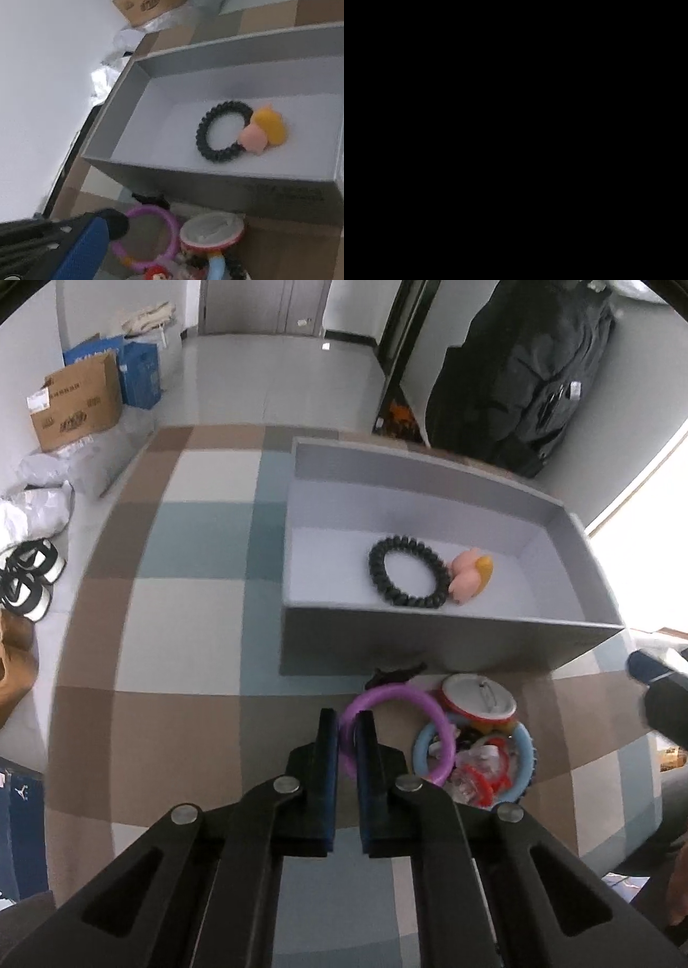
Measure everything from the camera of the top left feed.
Distance of the box located at (x=283, y=194) from the lens? Use cm.
~13.4 cm
Is the surface at (x=117, y=155) nearer to the camera than the surface at (x=254, y=267), or the other way round?
the surface at (x=254, y=267)
Which has the larger distance to the camera, the surface at (x=84, y=175) or the surface at (x=52, y=77)?
the surface at (x=52, y=77)
